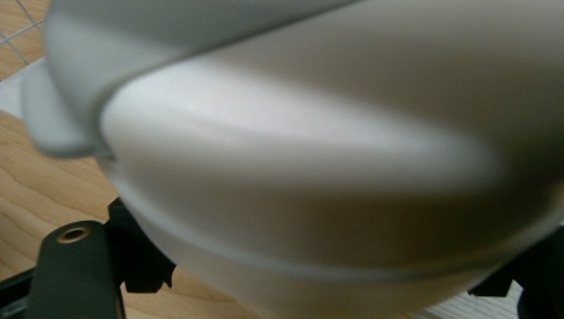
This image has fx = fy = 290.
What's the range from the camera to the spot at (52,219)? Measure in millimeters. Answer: 171 millimeters.
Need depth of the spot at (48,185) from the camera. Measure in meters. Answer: 0.186 meters.
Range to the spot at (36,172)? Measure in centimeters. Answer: 19.4 centimeters.
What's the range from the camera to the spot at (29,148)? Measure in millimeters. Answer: 208 millimeters.
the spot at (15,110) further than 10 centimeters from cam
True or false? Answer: True.
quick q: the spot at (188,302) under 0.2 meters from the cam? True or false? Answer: True.
